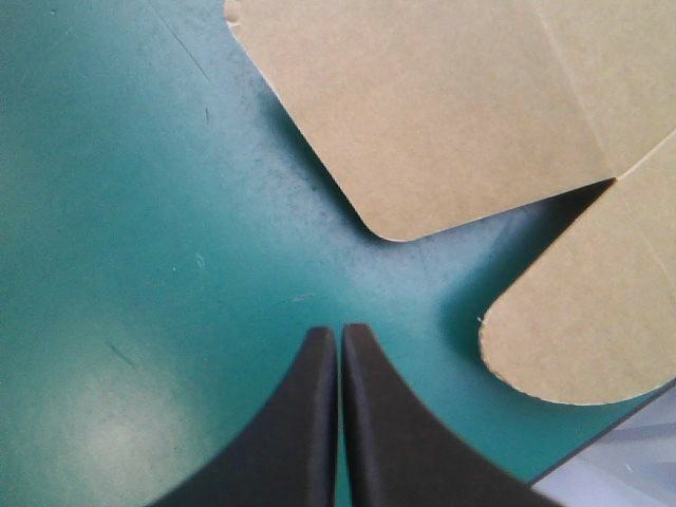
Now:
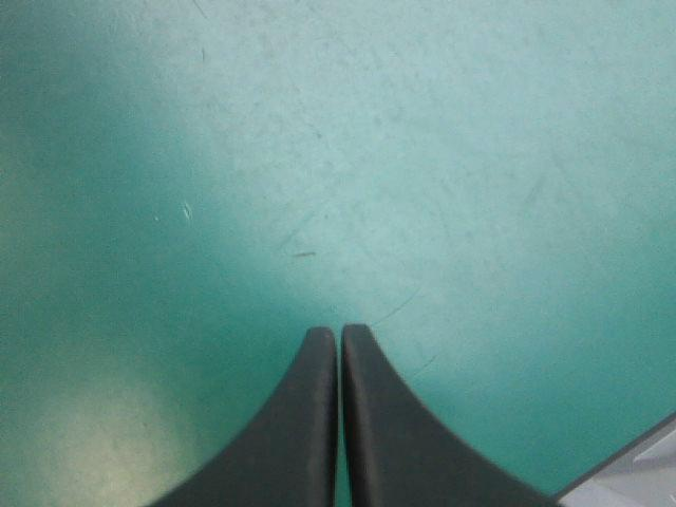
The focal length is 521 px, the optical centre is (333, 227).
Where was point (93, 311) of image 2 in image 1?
[121, 350]
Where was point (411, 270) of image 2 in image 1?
[395, 308]
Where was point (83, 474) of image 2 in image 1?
[121, 486]
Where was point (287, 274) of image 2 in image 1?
[288, 314]
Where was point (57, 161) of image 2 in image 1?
[80, 217]
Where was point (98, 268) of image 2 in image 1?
[123, 313]
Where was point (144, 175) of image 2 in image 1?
[159, 229]
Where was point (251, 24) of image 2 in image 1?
[251, 85]
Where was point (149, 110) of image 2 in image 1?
[160, 168]
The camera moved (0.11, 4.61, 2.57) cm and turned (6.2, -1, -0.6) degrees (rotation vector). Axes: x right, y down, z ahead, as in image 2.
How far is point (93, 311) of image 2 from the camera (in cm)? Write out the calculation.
In image 1: (121, 350)
Lens distortion: small
With the camera's turn undone = (121, 350) rotated by (-6.2, 1, 0.6) degrees = (123, 408)
Shift in y = 408 − 311 = 97 px
Pixels from centre = 408 − 227 = 181 px
Depth = (focal length × move down − pixels from centre × move ahead) ÷ shift = (521 × 4.61 − 181 × 2.57) ÷ 97 = (2401.81 − 465.17) ÷ 97 = 1936.64 ÷ 97 = 20.0 cm
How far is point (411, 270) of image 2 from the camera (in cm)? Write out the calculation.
In image 1: (395, 308)
Lens distortion: small
With the camera's turn undone = (395, 308) rotated by (-6.2, 1, 0.6) degrees = (405, 368)
Shift in y = 368 − 270 = 98 px
Pixels from centre = 368 − 227 = 141 px
Depth = (focal length × move down − pixels from centre × move ahead) ÷ shift = (521 × 4.61 − 141 × 2.57) ÷ 98 = (2401.81 − 362.37) ÷ 98 = 2039.44 ÷ 98 = 20.8 cm
